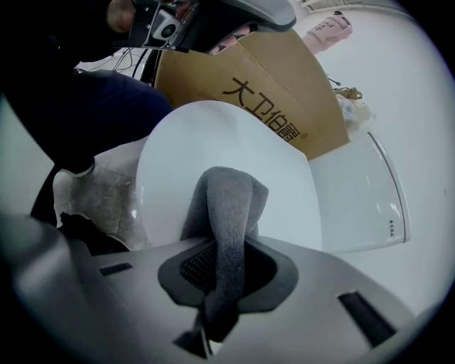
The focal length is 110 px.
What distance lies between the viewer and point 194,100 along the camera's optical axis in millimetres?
304

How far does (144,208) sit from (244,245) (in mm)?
98

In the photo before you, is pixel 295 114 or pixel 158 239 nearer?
pixel 158 239

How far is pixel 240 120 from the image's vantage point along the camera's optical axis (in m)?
0.210

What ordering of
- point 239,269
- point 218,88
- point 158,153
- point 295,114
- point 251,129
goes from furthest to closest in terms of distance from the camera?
point 295,114 > point 218,88 > point 251,129 > point 158,153 > point 239,269

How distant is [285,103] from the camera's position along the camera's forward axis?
289 mm

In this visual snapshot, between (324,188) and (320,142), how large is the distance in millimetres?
253

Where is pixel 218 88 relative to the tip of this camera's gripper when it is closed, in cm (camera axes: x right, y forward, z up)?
(-2.6, 16.1, 33.6)

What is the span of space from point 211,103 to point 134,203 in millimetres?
471

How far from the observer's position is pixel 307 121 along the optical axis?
1.074 ft

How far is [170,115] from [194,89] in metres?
0.250

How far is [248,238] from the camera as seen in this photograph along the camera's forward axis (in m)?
0.087

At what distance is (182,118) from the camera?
13.2 centimetres

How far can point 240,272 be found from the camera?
76mm

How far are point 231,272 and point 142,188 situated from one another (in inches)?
4.38

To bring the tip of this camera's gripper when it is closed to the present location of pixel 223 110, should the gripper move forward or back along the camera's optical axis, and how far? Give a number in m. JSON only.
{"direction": "forward", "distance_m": 0.080}

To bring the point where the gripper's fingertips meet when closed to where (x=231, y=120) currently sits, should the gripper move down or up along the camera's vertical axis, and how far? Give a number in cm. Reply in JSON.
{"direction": "up", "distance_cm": 17.1}

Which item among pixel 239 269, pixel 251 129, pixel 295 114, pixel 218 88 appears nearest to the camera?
pixel 239 269

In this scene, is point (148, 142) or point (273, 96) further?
point (273, 96)

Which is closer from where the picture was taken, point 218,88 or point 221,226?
point 221,226

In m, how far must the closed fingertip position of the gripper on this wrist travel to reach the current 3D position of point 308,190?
0.297

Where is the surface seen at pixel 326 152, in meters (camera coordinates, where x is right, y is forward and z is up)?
(0.513, 0.449, 0.153)

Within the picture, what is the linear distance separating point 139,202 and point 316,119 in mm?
536

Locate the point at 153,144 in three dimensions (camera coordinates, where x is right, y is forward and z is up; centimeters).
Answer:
(-8.3, 10.1, 4.0)

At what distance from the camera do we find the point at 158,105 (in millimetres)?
232

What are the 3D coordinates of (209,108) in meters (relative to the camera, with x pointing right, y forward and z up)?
(-0.035, 0.166, 0.128)

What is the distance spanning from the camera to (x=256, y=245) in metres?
0.075
